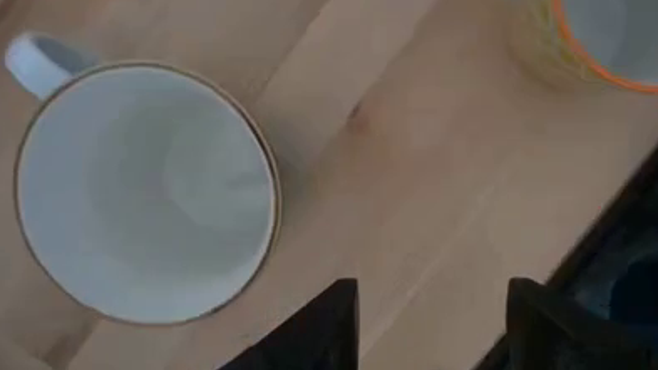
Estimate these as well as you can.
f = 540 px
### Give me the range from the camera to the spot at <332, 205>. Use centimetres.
31.2

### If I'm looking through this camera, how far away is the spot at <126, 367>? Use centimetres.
33.8

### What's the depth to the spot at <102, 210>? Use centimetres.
23.1

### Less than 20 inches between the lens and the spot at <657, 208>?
yes

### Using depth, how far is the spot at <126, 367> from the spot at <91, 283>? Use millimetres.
152

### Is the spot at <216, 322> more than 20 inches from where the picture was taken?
no

